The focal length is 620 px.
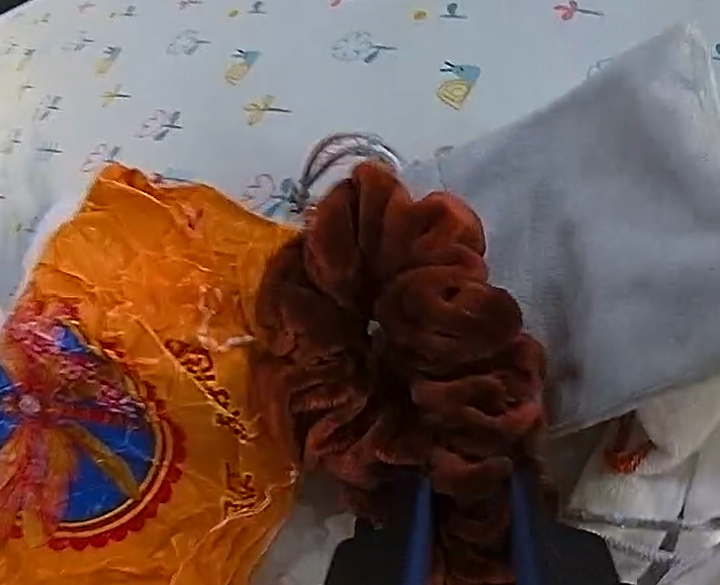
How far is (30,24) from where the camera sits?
0.361 metres

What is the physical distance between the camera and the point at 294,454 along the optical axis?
13.1cm

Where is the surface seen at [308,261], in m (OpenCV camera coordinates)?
(-0.010, -0.006, 0.123)

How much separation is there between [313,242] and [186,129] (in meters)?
0.141

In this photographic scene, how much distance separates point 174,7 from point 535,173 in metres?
0.243

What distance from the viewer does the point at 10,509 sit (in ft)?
0.450

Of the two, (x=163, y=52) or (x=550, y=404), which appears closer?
(x=550, y=404)

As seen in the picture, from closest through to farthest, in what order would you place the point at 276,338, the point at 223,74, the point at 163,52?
the point at 276,338, the point at 223,74, the point at 163,52

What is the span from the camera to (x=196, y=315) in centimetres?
13.7

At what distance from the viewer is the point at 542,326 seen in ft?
0.394

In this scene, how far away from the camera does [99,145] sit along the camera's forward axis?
10.09 inches

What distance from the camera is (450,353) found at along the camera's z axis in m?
0.113

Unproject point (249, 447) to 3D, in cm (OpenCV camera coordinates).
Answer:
(-2.5, 3.3, 13.4)

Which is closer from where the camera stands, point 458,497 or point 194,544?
point 458,497

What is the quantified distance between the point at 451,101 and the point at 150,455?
13.6 cm

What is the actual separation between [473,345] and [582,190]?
1.52 inches

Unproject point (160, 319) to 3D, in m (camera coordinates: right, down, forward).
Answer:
(-0.045, 0.006, 0.137)

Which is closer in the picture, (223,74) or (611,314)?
(611,314)

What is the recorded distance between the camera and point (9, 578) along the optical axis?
0.133 meters

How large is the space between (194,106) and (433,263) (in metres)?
0.165

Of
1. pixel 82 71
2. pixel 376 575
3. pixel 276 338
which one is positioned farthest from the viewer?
pixel 82 71

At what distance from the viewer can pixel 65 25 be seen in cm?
33.4

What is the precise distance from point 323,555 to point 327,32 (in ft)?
0.612
